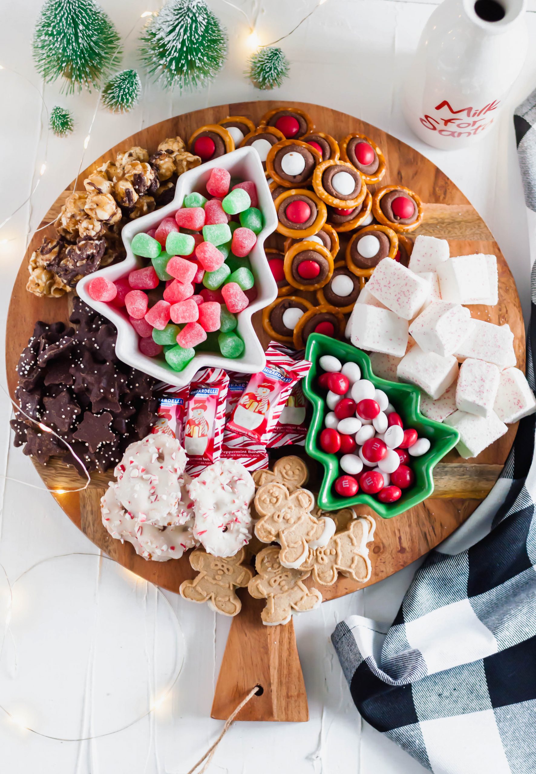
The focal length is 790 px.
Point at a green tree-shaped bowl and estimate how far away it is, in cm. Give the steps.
Location: (401, 406)
Endpoints: (310, 335), (418, 502)
Span in pixels = √((418 - 310)² + (502 - 335)²) = 199 px
Real span ≈ 11.4 cm
Depth = focal length × real span / span in pixels = 790 × 11.4 / 199 = 45.3 cm
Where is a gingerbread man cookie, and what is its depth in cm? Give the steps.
Location: (290, 522)
Endpoints: (262, 486), (311, 547)
Span in pixels = √((311 - 262)² + (547 - 486)²) = 78 px
Real span ≈ 4.4 cm
Depth = focal length × real span / span in pixels = 790 × 4.4 / 78 = 44.6 cm
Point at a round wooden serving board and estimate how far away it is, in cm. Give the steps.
Location: (392, 532)
Endpoints: (243, 718), (345, 115)
Span in pixels = √((345 - 243)² + (718 - 115)²) = 612 px
Real span ≈ 36.9 cm
Depth = focal length × real span / span in pixels = 790 × 36.9 / 612 = 47.6 cm
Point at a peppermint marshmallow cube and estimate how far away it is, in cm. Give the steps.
Location: (475, 432)
Endpoints: (445, 424), (507, 430)
Span in pixels = √((507 - 445)² + (430 - 424)²) = 62 px
Real span ≈ 3.7 cm
Depth = focal length × real span / span in pixels = 790 × 3.7 / 62 = 47.1 cm
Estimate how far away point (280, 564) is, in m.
0.450
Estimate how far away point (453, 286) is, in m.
0.463
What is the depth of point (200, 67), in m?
0.489
